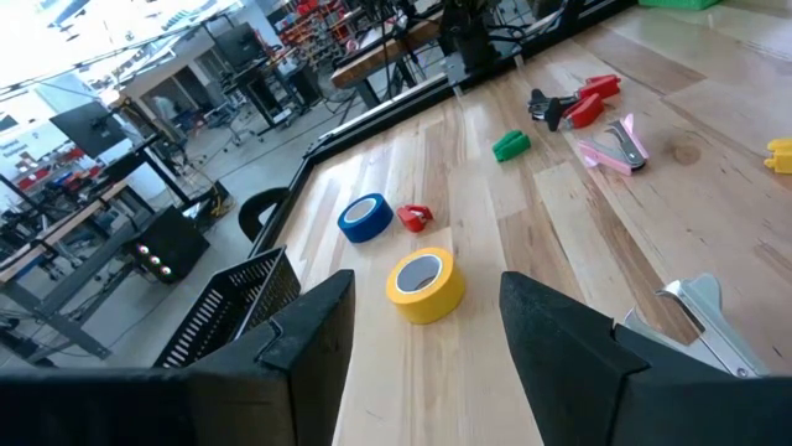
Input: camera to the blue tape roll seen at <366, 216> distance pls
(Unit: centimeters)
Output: 44.7
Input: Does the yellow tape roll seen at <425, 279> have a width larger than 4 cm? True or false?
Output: True.
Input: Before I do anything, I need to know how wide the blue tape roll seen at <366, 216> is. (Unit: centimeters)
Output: 5.8
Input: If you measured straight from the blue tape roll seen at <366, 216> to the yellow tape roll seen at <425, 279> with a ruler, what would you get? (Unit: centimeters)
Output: 14.9
